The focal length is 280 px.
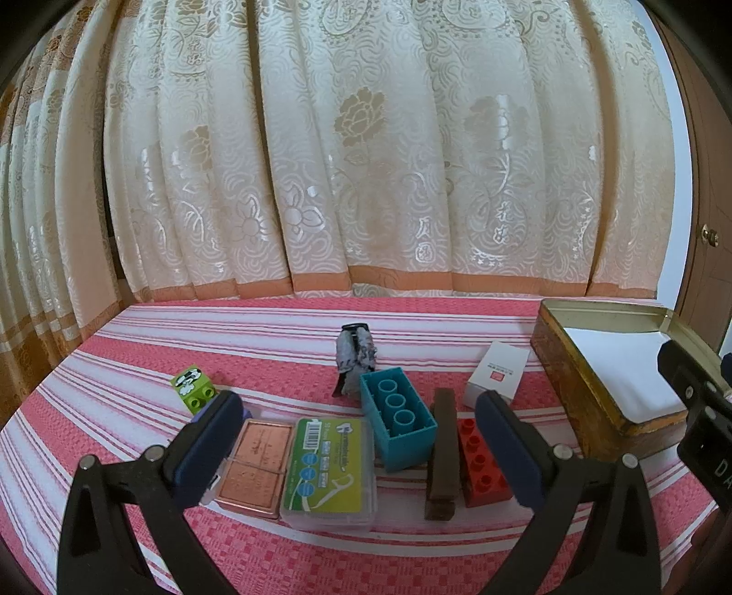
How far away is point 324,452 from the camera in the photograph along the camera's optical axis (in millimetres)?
157

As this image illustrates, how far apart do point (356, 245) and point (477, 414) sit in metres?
0.35

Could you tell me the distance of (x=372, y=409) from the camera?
174 mm

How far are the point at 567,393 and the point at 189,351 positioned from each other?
418mm

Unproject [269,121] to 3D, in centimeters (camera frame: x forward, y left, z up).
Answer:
(28.8, 11.5, 24.9)

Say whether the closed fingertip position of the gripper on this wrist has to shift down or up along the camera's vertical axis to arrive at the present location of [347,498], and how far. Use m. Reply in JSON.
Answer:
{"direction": "down", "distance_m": 0.066}

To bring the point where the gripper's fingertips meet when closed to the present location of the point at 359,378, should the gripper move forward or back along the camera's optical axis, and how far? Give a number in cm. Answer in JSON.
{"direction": "forward", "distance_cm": 7.3}

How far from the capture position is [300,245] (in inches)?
15.16

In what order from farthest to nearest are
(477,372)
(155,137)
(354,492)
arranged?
(155,137), (477,372), (354,492)

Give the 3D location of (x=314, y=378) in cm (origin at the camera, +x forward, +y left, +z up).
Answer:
(26.4, 4.2, -6.3)

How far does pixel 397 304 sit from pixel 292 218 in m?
0.19

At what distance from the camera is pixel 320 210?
0.36 m

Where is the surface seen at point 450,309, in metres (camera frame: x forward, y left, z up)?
(0.375, -0.129, 0.005)

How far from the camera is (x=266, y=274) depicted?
418 mm

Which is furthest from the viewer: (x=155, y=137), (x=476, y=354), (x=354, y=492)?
(x=155, y=137)

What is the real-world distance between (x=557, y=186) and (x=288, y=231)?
0.41m

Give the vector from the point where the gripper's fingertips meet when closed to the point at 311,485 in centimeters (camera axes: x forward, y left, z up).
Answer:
(0.5, 2.6, -6.3)

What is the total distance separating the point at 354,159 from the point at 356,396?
0.31 m

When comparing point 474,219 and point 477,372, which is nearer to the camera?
point 477,372

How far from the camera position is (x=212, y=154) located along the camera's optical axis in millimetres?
317

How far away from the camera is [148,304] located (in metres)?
0.46

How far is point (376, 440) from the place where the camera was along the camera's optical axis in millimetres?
170

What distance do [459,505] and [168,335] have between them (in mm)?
409

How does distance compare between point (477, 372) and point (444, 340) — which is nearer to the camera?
point (477, 372)

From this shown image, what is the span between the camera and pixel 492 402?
91mm

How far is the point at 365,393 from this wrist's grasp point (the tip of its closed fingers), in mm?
62

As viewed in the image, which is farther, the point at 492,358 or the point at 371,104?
the point at 371,104
